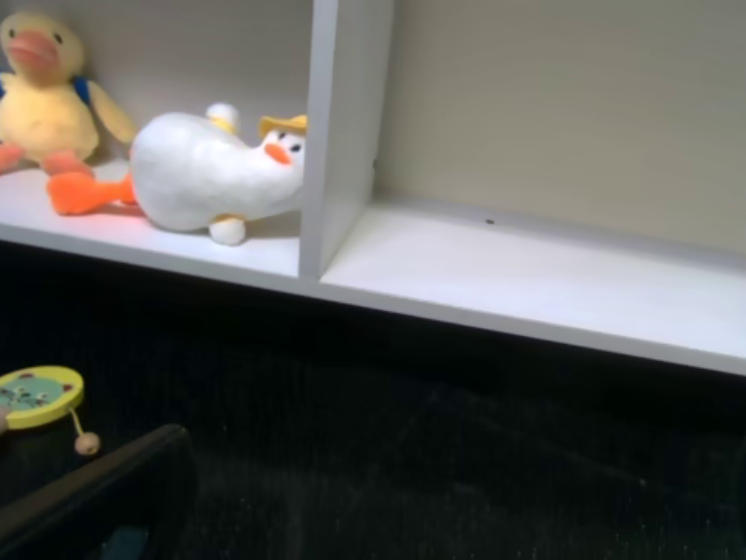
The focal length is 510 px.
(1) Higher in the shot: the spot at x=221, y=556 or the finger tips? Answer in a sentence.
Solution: The finger tips are higher in the shot.
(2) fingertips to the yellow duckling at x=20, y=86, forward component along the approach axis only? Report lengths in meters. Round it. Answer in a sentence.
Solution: The gripper's remaining advance to be level with the yellow duckling at x=20, y=86 is 0.32 m.
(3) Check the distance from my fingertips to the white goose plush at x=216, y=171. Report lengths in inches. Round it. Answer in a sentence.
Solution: The Euclidean distance from the gripper fingertips to the white goose plush at x=216, y=171 is 11 in.
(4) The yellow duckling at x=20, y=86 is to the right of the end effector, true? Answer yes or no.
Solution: No.
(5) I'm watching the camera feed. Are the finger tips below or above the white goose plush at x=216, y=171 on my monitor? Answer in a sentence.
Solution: The finger tips appear below the white goose plush at x=216, y=171 in the photo.
